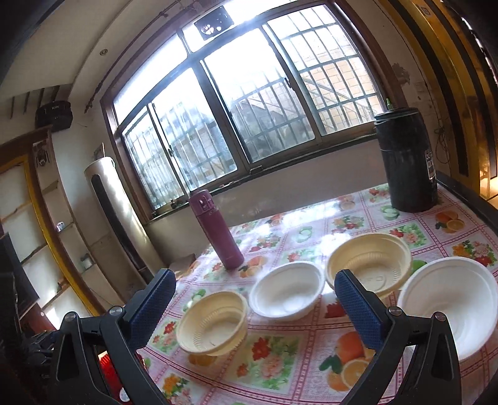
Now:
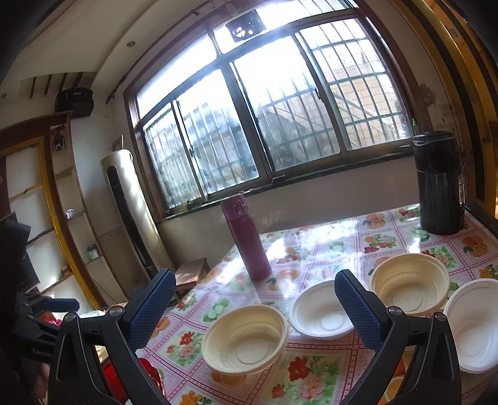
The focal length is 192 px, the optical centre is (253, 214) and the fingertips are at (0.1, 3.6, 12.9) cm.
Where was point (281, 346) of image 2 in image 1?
[239, 327]
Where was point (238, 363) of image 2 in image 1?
[210, 345]
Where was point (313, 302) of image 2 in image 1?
[276, 286]
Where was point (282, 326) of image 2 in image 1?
[243, 309]
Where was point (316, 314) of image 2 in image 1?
[278, 297]
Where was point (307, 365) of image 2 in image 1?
[268, 345]
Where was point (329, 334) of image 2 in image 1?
[289, 315]
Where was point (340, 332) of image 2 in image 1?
[300, 313]
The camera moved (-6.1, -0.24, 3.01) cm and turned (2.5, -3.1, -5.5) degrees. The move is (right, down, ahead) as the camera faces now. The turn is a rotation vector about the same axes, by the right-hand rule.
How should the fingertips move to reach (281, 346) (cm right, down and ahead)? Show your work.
Same point in image 1: (239, 327)
Lens distortion: too large to triangulate
Depth by eye ≈ 20.9 cm
Right of the camera ≈ 3.6 cm
Down from the camera ≈ 17.5 cm
From the fingertips = (right, down, depth) - fingertips = (3.6, 17.5, 20.9) - (0.1, 3.6, 12.9) = (3.5, 13.9, 8.0) cm
Between the fingers? no
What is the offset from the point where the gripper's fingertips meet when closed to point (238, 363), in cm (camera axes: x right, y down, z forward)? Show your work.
Same point in image 1: (210, 345)
Lens distortion: too large to triangulate
Depth by eye ≈ 24.3 cm
Right of the camera ≈ -2.4 cm
Down from the camera ≈ 24.2 cm
From the fingertips = (right, down, depth) - fingertips = (-2.4, 24.2, 24.3) - (0.1, 3.6, 12.9) = (-2.5, 20.6, 11.4) cm
Between the fingers? no
